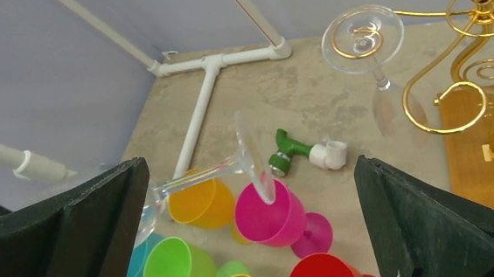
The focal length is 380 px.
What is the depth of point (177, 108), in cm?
93.9
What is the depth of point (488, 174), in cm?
51.0
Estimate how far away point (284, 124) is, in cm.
74.9
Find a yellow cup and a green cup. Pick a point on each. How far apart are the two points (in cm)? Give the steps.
Yellow cup: at (210, 206), depth ≈ 53.7 cm
Green cup: at (179, 266), depth ≈ 54.5 cm
Difference across the image ≈ 10.1 cm
Depth difference = 54.5 − 53.7 = 0.8 cm
Total distance = √(difference across the image² + depth difference²) = √(10.1² + 0.8²) = 10.1 cm
